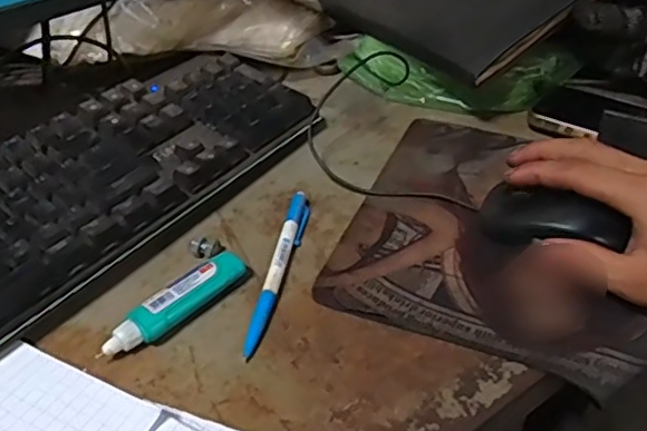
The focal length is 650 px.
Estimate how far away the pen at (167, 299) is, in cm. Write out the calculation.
Edge pixels: (101, 356), (240, 259)
Actual size parallel to the image plane ≈ 9.8 cm
Size in the image = √((240 − 101)² + (356 − 259)²) = 169 px
Distance = focal length × actual size ÷ size in the image = 650 × 9.8 ÷ 169 = 37.7 cm
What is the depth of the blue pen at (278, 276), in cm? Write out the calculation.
Edge pixels: (304, 192), (248, 360)
Actual size parallel to the image plane ≈ 11.2 cm
Size in the image = √((304 − 248)² + (360 − 192)²) = 177 px
Distance = focal length × actual size ÷ size in the image = 650 × 11.2 ÷ 177 = 41.1 cm
